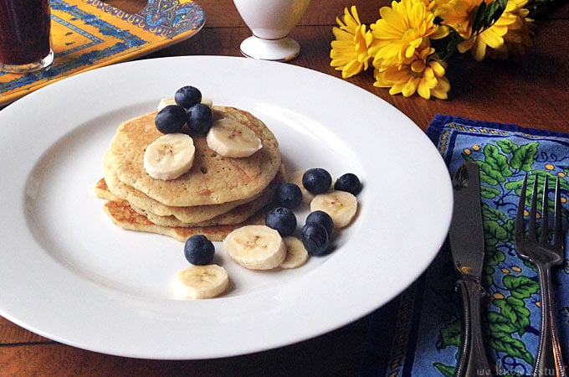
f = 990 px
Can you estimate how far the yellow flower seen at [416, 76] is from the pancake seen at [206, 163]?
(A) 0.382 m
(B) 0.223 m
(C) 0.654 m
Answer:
(B) 0.223 m
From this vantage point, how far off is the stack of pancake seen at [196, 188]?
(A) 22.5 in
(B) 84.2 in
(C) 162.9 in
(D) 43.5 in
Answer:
(A) 22.5 in
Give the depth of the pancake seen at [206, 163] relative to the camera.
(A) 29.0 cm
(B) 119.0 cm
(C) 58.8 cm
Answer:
(C) 58.8 cm
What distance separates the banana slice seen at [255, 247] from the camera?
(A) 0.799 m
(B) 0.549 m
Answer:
(B) 0.549 m
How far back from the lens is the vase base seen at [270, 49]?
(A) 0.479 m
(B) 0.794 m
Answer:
(B) 0.794 m
